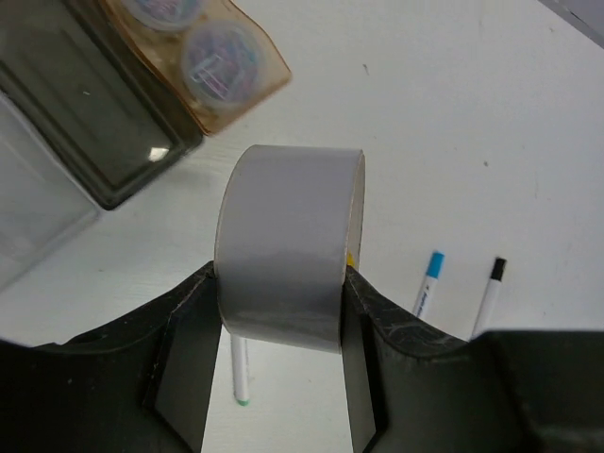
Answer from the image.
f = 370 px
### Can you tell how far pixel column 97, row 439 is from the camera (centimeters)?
about 6.0 centimetres

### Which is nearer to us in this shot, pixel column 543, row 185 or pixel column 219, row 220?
pixel column 219, row 220

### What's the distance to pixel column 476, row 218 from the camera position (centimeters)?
about 46.4 centimetres

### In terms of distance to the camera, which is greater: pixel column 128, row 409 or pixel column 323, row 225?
pixel column 323, row 225

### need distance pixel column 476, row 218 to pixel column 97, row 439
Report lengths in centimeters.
about 48.4 centimetres

